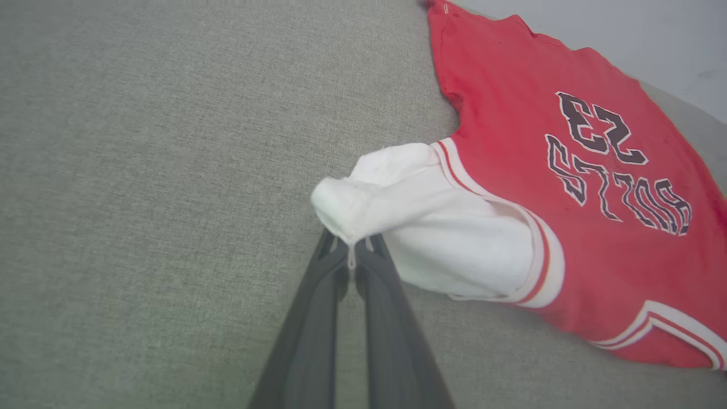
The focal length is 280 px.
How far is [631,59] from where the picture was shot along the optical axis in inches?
22.82

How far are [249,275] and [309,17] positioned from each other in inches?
9.30

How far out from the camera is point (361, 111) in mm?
206

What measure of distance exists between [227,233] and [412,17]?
300mm

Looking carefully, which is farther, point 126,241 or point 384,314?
point 126,241

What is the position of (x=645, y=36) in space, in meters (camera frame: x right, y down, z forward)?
(0.589, -0.332, 0.539)

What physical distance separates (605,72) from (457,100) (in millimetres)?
296

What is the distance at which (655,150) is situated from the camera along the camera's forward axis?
0.285 m

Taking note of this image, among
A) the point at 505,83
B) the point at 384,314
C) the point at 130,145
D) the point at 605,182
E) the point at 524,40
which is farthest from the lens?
the point at 524,40

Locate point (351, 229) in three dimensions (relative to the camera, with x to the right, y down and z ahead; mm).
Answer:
(-3, 10, 83)

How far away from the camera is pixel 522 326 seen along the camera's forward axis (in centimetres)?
16.8

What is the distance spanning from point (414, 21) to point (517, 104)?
5.82 inches

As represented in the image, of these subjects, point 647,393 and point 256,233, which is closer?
point 256,233

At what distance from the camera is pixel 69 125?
15.4 cm

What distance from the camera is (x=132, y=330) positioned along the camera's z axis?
118mm

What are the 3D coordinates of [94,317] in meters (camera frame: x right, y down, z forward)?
(-0.118, 0.054, 0.116)

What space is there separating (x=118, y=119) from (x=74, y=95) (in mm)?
37

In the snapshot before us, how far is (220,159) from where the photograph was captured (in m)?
0.163

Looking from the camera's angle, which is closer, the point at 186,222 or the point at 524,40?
the point at 186,222

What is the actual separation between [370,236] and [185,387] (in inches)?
4.23

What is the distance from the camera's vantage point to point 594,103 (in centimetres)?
30.0

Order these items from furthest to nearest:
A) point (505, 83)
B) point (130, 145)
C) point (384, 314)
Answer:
point (505, 83) → point (130, 145) → point (384, 314)

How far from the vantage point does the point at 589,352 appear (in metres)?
0.173
